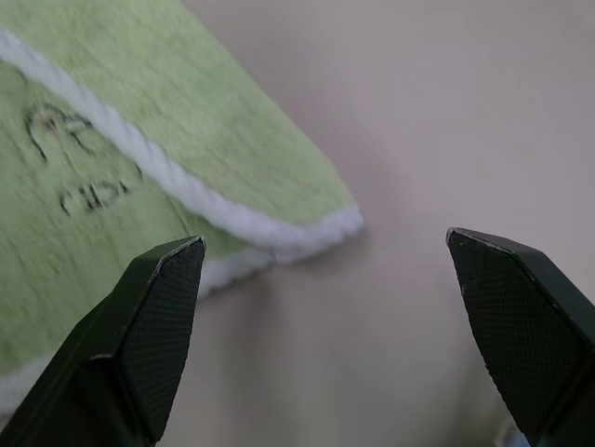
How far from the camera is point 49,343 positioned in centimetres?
10.3

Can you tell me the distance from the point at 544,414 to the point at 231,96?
0.454 feet

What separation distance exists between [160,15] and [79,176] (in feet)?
0.26

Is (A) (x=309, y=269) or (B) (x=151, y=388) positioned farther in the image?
(A) (x=309, y=269)

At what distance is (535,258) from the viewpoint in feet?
0.24

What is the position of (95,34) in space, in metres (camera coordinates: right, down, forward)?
(-0.077, -0.073, 0.141)

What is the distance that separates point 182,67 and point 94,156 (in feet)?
0.17

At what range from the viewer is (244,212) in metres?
0.13

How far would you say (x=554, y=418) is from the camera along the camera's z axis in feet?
0.21

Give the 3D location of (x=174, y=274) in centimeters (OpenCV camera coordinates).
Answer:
(-2.6, 1.1, 8.0)

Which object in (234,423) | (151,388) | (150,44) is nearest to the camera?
(151,388)

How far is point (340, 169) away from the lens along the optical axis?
0.490 ft

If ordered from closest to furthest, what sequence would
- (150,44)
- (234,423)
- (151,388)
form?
1. (151,388)
2. (234,423)
3. (150,44)

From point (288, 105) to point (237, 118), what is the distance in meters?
0.02

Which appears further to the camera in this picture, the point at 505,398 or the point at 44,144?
the point at 44,144

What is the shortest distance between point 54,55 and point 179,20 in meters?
0.05

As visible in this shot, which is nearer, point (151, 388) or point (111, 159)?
point (151, 388)

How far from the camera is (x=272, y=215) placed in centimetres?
13.5

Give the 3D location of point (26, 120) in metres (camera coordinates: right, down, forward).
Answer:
(-0.093, -0.036, 0.126)

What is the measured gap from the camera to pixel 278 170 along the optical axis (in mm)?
141

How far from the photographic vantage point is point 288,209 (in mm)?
137

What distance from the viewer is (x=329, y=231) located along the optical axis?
0.14 metres

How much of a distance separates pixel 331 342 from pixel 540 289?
0.250ft
